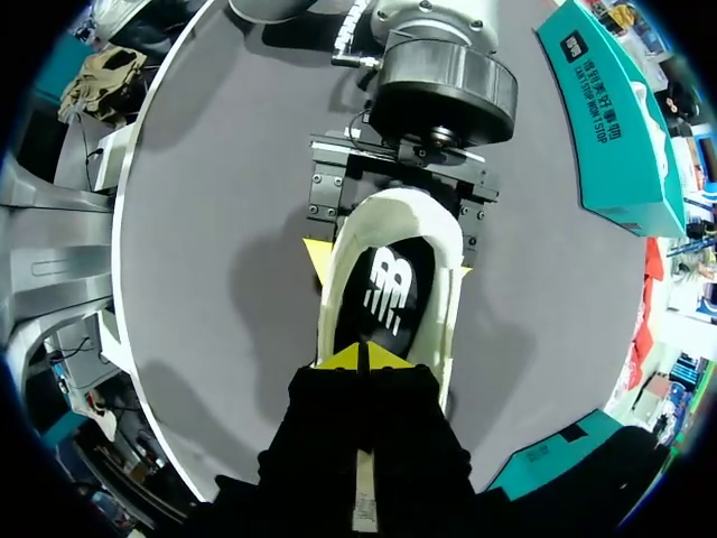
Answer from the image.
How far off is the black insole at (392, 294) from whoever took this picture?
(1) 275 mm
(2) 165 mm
(2)
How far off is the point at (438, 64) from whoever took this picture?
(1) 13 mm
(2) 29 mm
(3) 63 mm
(3)
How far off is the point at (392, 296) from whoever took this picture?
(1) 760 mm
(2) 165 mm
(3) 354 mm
(2)
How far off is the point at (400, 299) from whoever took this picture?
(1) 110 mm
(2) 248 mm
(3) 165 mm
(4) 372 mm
(3)
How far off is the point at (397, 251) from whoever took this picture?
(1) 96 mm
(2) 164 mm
(2)
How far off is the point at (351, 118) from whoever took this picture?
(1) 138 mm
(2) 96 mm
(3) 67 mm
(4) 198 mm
(4)
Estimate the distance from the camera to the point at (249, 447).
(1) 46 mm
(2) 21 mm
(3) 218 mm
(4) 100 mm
(3)
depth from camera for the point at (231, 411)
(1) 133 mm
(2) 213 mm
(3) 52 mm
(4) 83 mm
(2)
